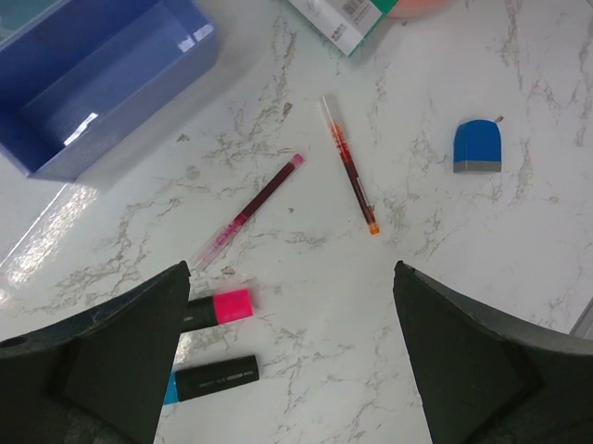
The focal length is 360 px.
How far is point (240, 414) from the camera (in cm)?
34.4
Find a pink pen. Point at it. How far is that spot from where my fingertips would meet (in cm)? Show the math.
Where the fingertips would meet: pixel (290, 273), depth ≈ 14.9 cm
Pink pen: pixel (225, 235), depth ≈ 32.8 cm
Forward = object depth - fingertip depth = 32.8 - 14.9 = 17.9 cm
Right of the fingertips ≈ -6.1 cm
Down from the fingertips ≈ -0.9 cm
Total distance = √(forward² + right² + down²) = √(17.9² + (-6.1)² + (-0.9)²) = 18.9 cm
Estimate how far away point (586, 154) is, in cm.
40.7
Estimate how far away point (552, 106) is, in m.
0.40
